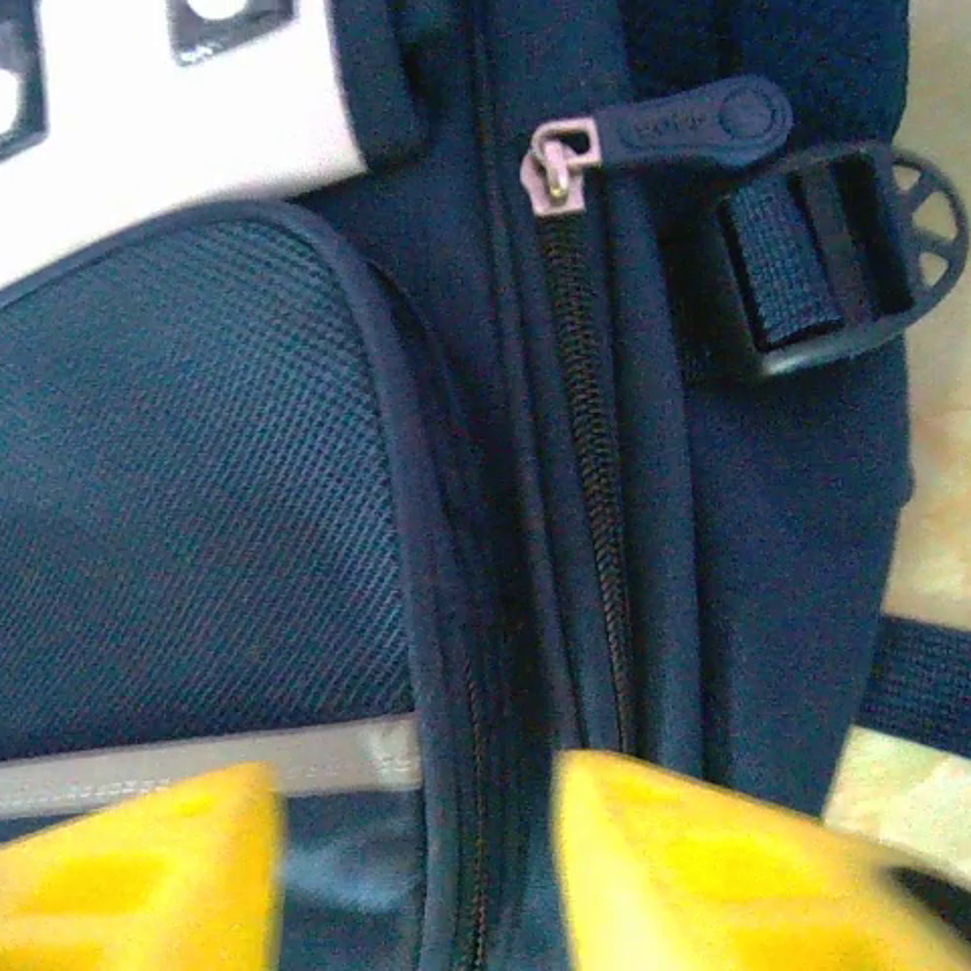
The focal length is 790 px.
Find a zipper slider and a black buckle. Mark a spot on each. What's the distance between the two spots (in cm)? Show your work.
Zipper slider: at (729, 122), depth: about 12.8 cm
Black buckle: at (846, 263), depth: about 12.8 cm
Offset in the image plane: about 3.0 cm
Depth offset = 12.8 - 12.8 = 0.0 cm
Straight-line distance = sqrt(offset in the image plane^2 + depth offset^2) = sqrt(3.0^2 + 0.0^2) = 3.0 cm
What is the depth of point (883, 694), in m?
0.159
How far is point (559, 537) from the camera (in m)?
0.127
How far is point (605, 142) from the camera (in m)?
0.134
